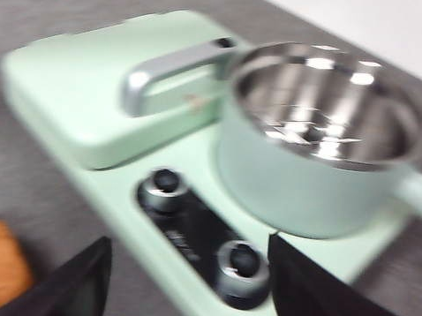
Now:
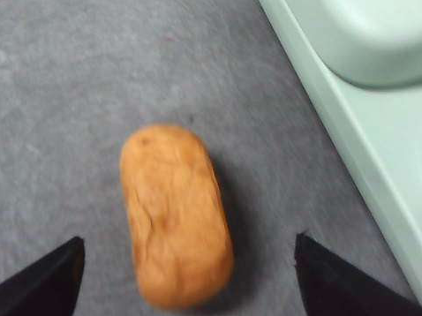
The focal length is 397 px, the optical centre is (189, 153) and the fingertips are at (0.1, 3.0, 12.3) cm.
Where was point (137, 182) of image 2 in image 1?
out of view
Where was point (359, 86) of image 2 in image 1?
[99, 170]
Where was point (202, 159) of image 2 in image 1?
[4, 231]
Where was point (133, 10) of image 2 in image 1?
out of view
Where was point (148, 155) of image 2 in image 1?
out of view
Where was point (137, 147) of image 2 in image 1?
out of view
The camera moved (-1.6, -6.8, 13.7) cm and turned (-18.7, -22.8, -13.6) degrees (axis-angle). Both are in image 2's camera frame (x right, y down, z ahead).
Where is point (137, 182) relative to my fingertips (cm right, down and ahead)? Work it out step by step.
Match in image 1: out of view, so can't triangulate
Estimated depth ≈ 18.4 cm
Right of the camera = (x - centre x) * depth / focal length = (137 - 189) * 18.4 / 397 = -2.4 cm
Down from the camera = (y - centre y) * depth / focal length = (182 - 153) * 18.4 / 397 = 1.3 cm
From the fingertips = (right, down, depth) - fingertips = (-2.4, 1.3, 18.4) - (0.1, 3.0, 12.3) = (-2.5, -1.7, 6.1) cm
Between the fingers? no
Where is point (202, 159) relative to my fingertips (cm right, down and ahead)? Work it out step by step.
Match in image 1: (4, 231)
Lens distortion: small
Corrected for the turn = (4, 231) rotated by (18.7, 22.8, 13.6) degrees = (177, 75)
Shift in y = 75 - 159 = -84 px
Pixels from centre = 75 - 153 = -78 px
Depth = (focal length * move down - pixels from centre * move ahead) / shift = (397 * (-6.8) - (-78) * 13.7) / (-84) = (-2699.6 - (-1068.6)) / (-84) = -1631 / (-84) = 19.4 cm
Right of the camera = (x - centre x) * depth / focal length = (202 - 189) * 19.4 / 397 = 0.6 cm
Down from the camera = (y - centre y) * depth / focal length = (159 - 153) * 19.4 / 397 = 0.3 cm
From the fingertips = (right, down, depth) - fingertips = (0.6, 0.3, 19.4) - (0.1, 3.0, 12.3) = (0.5, -2.7, 7.1) cm
Between the fingers? no
